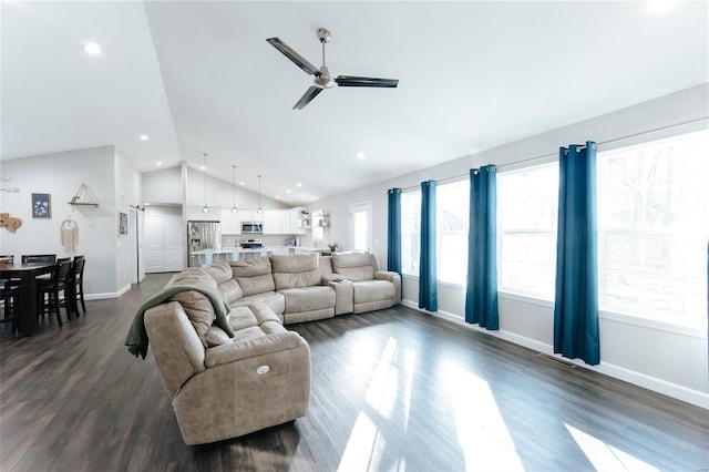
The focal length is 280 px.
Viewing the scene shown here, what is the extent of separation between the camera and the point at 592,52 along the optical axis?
2193 mm

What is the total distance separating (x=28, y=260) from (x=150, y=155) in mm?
3463

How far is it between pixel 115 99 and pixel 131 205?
3944 millimetres

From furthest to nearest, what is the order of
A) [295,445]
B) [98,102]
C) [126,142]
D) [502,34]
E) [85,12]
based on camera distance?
[126,142] → [98,102] → [85,12] → [502,34] → [295,445]

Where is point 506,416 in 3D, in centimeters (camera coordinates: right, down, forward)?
(114, 135, 212)

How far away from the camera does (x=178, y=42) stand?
3.11 metres

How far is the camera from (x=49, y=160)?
5383 millimetres

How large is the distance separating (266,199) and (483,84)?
358 inches

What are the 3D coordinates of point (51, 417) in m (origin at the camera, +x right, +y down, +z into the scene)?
(-2.25, 1.35, 2.11)

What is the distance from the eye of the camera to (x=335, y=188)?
24.8 ft

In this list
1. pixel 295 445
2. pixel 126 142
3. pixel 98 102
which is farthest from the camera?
pixel 126 142

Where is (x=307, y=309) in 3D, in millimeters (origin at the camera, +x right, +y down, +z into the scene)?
(-727, 1138, 4371)

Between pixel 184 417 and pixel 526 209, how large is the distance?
3.98 meters

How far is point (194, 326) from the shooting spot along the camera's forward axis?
206cm

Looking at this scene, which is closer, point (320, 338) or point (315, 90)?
point (315, 90)

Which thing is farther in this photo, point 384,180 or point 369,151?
point 384,180

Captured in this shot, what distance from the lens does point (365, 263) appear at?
5.73m

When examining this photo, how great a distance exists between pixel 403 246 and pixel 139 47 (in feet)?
15.9

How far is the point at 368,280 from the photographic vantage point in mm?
5445

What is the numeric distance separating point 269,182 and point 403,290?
543 centimetres

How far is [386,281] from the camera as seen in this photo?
17.1 feet

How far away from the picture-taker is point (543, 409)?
220 cm

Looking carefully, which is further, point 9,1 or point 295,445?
point 9,1
